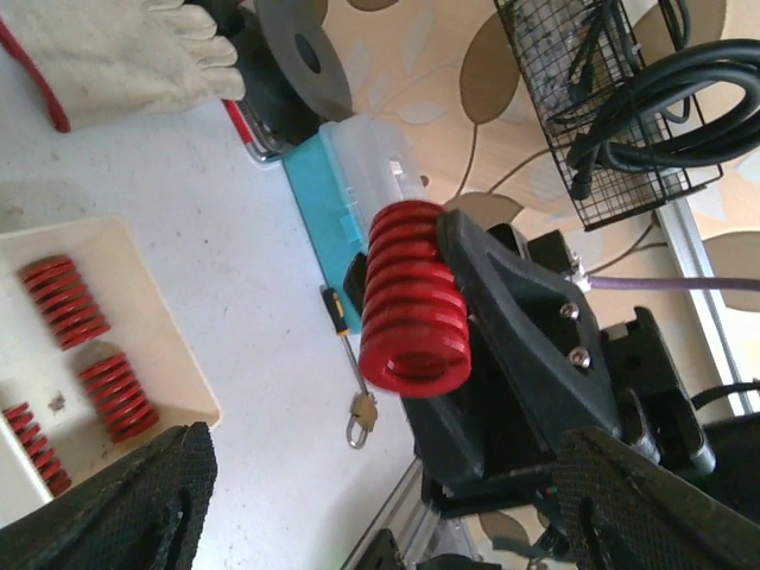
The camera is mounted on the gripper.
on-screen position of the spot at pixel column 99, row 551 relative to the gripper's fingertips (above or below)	below
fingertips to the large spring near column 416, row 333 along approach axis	2.2 centimetres
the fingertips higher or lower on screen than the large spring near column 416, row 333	lower
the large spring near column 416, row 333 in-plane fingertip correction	0.6 centimetres right, then 1.6 centimetres up
